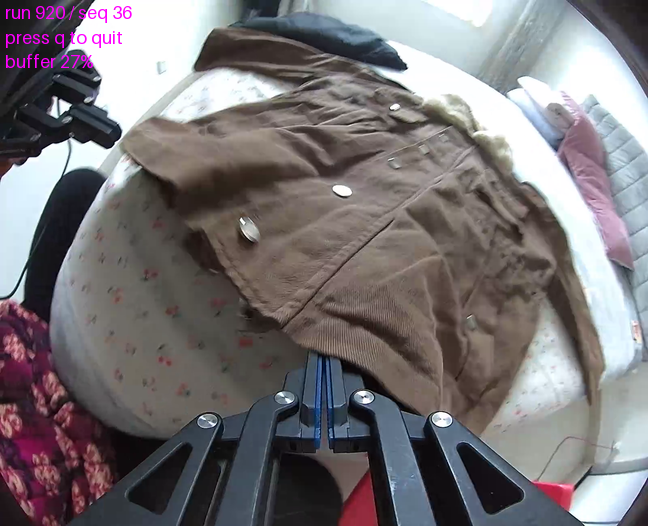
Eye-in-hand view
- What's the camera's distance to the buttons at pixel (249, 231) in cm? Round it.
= 16
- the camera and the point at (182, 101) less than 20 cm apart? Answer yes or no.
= No.
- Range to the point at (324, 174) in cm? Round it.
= 24
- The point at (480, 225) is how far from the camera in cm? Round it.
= 27
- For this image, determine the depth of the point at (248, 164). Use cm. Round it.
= 18
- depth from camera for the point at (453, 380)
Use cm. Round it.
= 20
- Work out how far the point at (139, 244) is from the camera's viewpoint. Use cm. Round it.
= 17
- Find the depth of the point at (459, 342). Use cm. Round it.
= 20
